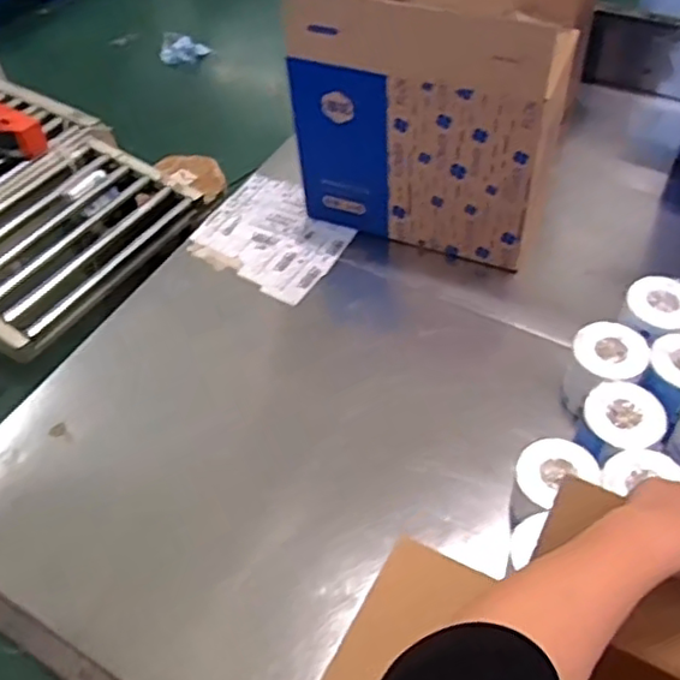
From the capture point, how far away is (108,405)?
3.714 ft

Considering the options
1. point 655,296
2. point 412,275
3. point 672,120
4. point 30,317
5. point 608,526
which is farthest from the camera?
point 30,317

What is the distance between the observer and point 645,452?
34.99 inches

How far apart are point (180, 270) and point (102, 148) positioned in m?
0.911

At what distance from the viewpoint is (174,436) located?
113.1 centimetres

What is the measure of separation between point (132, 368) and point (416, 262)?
0.536 metres

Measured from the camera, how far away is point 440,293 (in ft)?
4.035

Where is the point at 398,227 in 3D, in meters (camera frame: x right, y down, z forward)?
(0.104, -0.201, 1.280)

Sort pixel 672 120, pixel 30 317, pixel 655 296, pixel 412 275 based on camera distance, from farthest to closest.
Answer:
pixel 30 317
pixel 672 120
pixel 412 275
pixel 655 296

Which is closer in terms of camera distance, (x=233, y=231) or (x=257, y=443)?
(x=257, y=443)

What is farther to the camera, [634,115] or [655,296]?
[634,115]

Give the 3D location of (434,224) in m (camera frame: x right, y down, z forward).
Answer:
(0.162, -0.200, 1.232)

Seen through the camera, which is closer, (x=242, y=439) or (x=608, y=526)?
(x=608, y=526)

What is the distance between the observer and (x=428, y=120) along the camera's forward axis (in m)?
1.088

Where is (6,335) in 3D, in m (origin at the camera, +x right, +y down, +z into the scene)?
(-0.749, -0.009, 1.606)

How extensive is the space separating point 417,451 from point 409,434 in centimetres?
2.8

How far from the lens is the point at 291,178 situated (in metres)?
1.434

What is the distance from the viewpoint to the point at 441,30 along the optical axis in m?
0.966

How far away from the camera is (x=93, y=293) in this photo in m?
1.885

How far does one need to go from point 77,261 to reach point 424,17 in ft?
4.170

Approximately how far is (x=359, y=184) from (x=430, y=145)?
6.71 inches

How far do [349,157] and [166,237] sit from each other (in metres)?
0.866

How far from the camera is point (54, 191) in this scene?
195.8 cm
